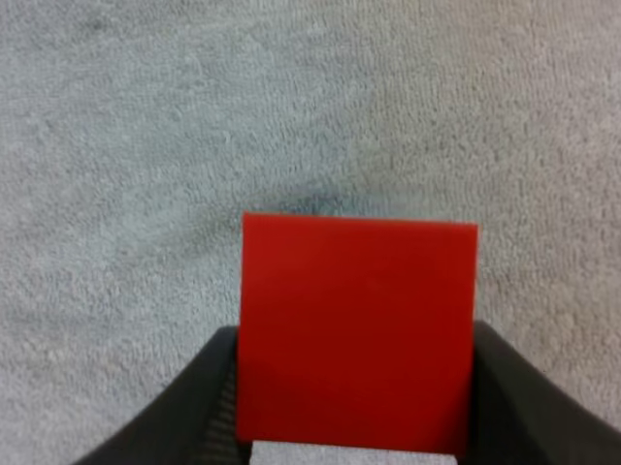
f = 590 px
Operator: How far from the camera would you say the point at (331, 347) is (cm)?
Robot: 10.8 cm.
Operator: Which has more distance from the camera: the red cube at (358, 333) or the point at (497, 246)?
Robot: The point at (497, 246) is further.
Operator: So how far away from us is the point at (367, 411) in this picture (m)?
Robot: Looks like 0.108 m.
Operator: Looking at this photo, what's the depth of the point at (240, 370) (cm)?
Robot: About 10.9 cm from the camera.
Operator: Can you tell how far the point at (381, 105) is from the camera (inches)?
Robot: Maybe 10.2 in.
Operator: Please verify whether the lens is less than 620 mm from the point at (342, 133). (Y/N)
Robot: Y.
